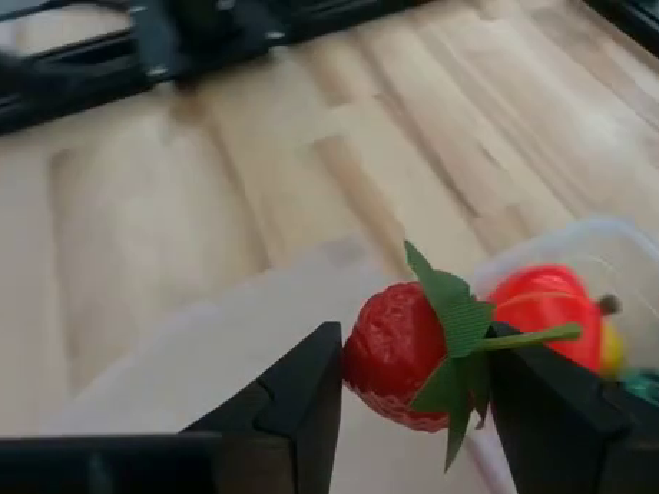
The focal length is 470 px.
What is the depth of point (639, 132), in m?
0.380
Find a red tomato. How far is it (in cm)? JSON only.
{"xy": [540, 299], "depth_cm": 19.3}
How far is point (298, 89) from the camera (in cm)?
42.0
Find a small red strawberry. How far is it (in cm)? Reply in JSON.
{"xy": [397, 342], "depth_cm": 9.8}
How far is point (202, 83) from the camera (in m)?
0.426
